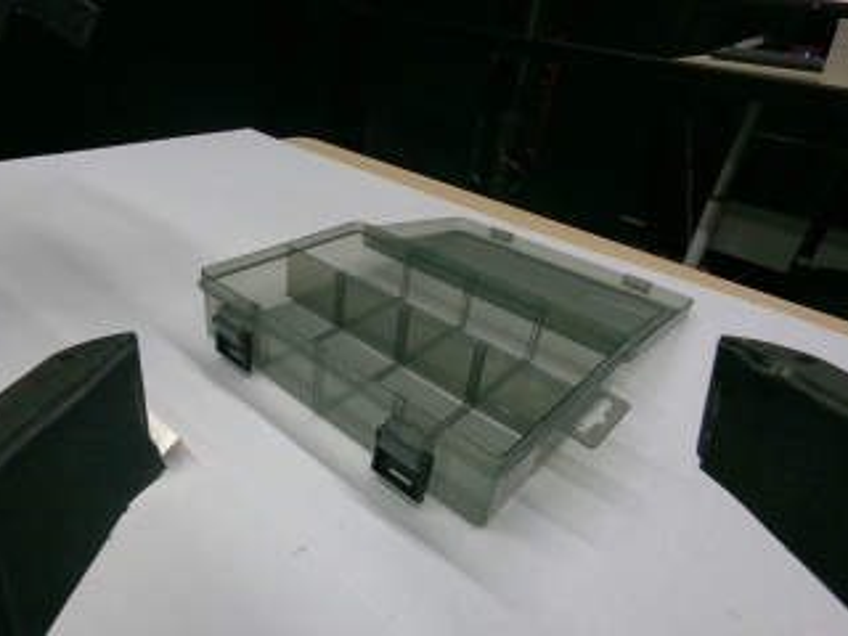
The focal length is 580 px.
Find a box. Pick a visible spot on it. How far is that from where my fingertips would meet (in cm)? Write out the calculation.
Where the fingertips would meet: at (415, 350), depth ~ 11.2 cm
Box: at (443, 332), depth ~ 29.5 cm
Forward = object depth - fingertip depth = 29.5 - 11.2 = 18.3 cm
Right of the fingertips ~ 2.9 cm
Down from the fingertips ~ 0.1 cm
Total distance = sqrt(forward**2 + right**2 + down**2) = sqrt(18.3**2 + 2.9**2 + 0.1**2) = 18.5 cm
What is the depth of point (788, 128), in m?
1.517
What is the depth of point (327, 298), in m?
0.353
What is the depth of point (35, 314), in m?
0.343
